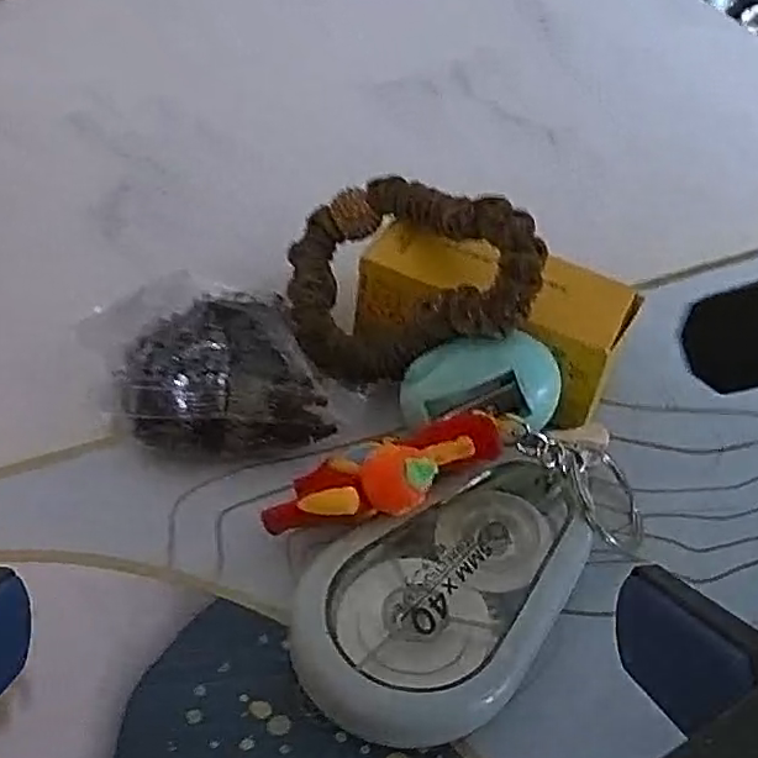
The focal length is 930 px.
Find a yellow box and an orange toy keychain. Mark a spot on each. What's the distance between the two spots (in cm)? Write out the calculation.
Yellow box: at (578, 315), depth ≈ 22.9 cm
Orange toy keychain: at (393, 477), depth ≈ 19.7 cm
Offset across the image ≈ 6.1 cm
Depth offset = 22.9 - 19.7 = 3.2 cm
Total distance = sqrt(offset across the image^2 + depth offset^2) = sqrt(6.1^2 + 3.2^2) = 6.9 cm
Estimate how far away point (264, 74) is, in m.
0.371
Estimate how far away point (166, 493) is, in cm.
22.8
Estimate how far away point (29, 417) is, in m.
0.244
